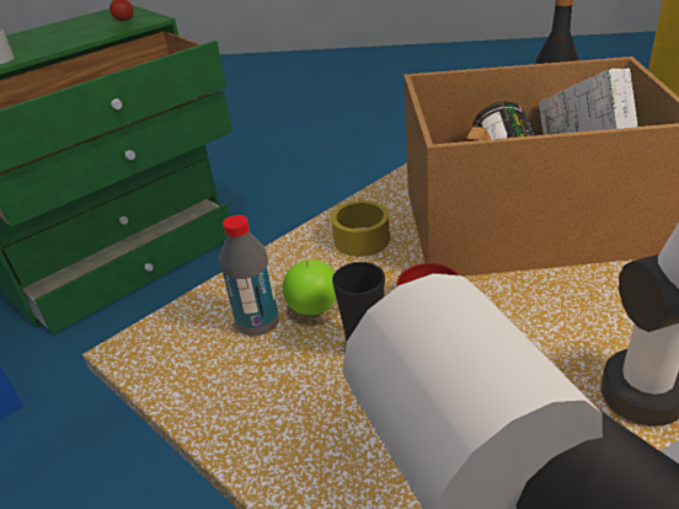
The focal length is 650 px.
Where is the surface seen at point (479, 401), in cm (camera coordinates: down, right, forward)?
(6.7, 6.4, 29.0)

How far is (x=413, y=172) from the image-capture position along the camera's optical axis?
104.0 centimetres

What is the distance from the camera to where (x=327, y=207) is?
2747 mm

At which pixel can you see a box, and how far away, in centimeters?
(592,105), 93.7 centimeters

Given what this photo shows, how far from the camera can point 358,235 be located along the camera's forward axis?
100.5 cm

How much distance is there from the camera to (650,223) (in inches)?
36.21

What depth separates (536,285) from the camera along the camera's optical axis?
36.68 inches

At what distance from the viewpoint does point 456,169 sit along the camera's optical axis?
0.857m

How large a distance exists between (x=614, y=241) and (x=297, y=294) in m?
0.476

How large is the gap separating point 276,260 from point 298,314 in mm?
141

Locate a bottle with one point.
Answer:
(247,279)

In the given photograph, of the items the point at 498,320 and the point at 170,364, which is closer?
the point at 498,320

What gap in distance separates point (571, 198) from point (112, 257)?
2.049 m

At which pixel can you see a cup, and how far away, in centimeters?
(357, 282), 84.0 centimeters

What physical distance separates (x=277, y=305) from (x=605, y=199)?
49.6 centimetres

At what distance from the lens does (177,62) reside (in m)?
1.966

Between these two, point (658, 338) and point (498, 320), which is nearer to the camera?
point (498, 320)

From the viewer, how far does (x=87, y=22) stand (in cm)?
221.9

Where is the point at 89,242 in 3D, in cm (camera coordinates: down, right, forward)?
(-3.9, -84.5, 227.9)
